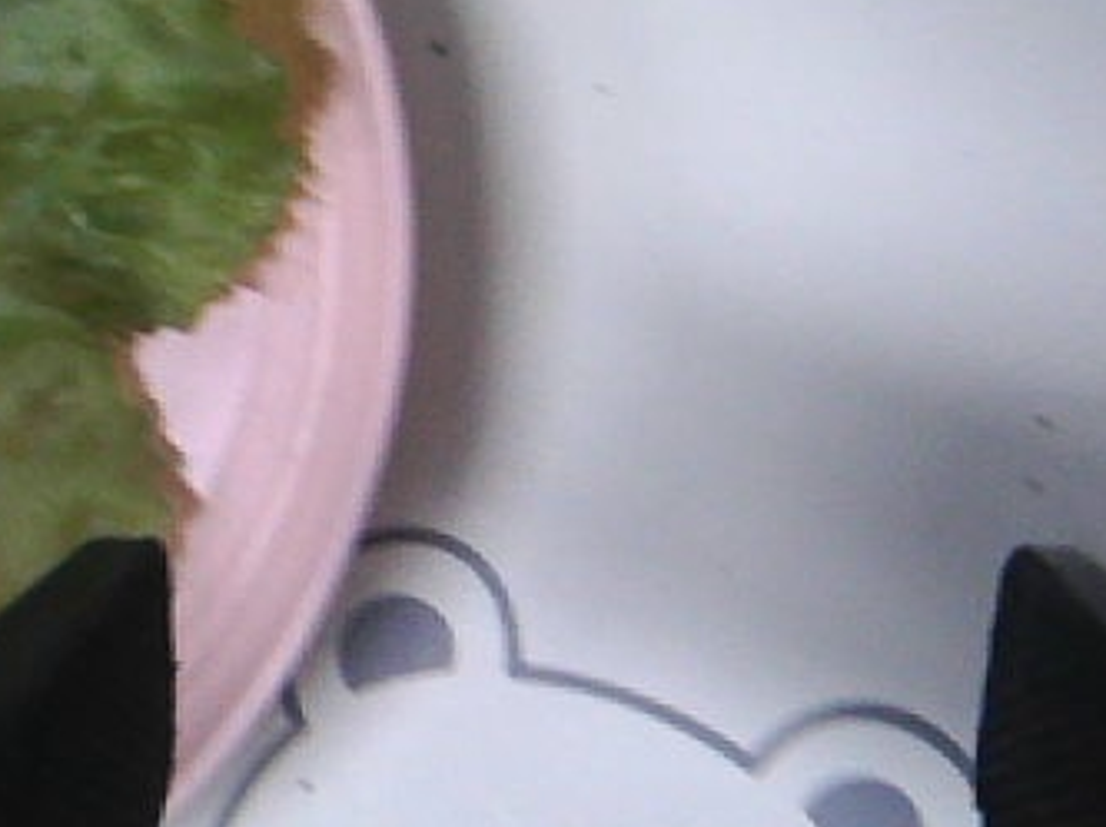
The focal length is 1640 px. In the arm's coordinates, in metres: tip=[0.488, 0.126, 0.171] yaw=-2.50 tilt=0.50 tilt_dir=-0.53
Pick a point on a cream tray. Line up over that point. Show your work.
Cream tray: at (958, 8)
Going straight down, the gripper lands at: (738, 545)
Offset right in the image: about 0.029 m
Offset up in the image: about 0.073 m
Image right, in the arm's axes = (cos(yaw), sin(yaw)) = (cos(-2.50), sin(-2.50)) = (-0.801, -0.598)
Image up, in the arm's axes = (-sin(yaw), cos(yaw)) = (0.598, -0.801)
Move = offset right * image right + offset up * image up = 0.029 * (-0.801, -0.598) + 0.073 * (0.598, -0.801) = (0.020, -0.076) m
Target = tip + move = (0.488, 0.126) + (0.020, -0.076) = (0.508, 0.050) m
Length of the move = sqrt(0.020^2 + (-0.076)^2) = 0.079 m
Already lined up (within 0.02 m)? 0.079 >= 0.02, so no
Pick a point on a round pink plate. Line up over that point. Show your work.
Round pink plate: at (310, 343)
Going straight down, the gripper lands at: (738, 545)
Offset right in the image: about -0.062 m
Offset up in the image: about 0.027 m
Image right, in the arm's axes = (cos(yaw), sin(yaw)) = (cos(-2.50), sin(-2.50)) = (-0.801, -0.598)
Image up, in the arm's axes = (-sin(yaw), cos(yaw)) = (0.598, -0.801)
Move = offset right * image right + offset up * image up = -0.062 * (-0.801, -0.598) + 0.027 * (0.598, -0.801) = (0.066, 0.015) m
Target = tip + move = (0.488, 0.126) + (0.066, 0.015) = (0.554, 0.141) m
Length of the move = sqrt(0.066^2 + 0.015^2) = 0.068 m
Already lined up (within 0.02 m)? 0.068 >= 0.02, so no
